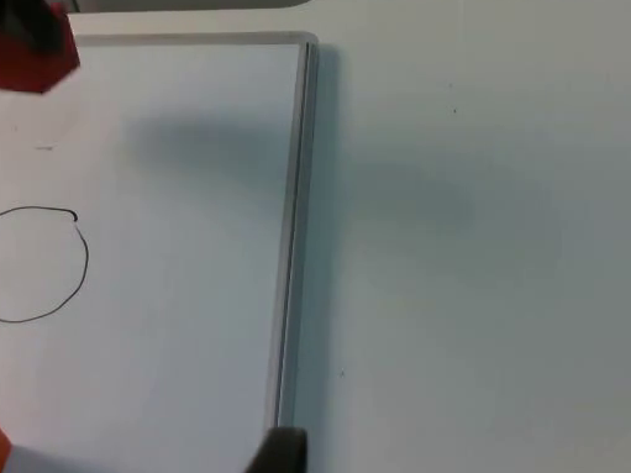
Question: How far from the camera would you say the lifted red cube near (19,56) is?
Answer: 0.512 meters.

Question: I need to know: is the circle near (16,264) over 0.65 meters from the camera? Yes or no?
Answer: No.

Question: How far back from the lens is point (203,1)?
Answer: 0.792 meters.

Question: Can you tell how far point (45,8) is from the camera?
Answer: 0.486 meters.

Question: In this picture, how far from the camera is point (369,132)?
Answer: 0.588 meters.

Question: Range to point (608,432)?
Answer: 0.398 meters.

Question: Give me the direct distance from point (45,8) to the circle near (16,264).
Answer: 0.165 meters.

